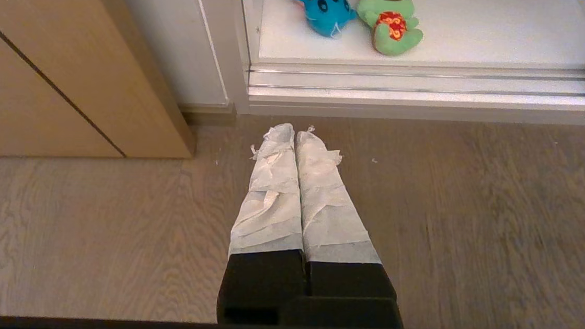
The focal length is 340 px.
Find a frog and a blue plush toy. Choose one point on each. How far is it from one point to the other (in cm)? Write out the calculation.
Frog: at (385, 8), depth ≈ 76.3 cm
Blue plush toy: at (329, 12), depth ≈ 76.9 cm
Gap in the image plane ≈ 12.6 cm
Depth gap = 76.9 - 76.3 = 0.6 cm
Distance = √(gap in the image plane² + depth gap²) = √(12.6² + 0.6²) = 12.6 cm
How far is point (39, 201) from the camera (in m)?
0.793
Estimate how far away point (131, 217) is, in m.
0.761
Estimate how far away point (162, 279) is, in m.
0.701
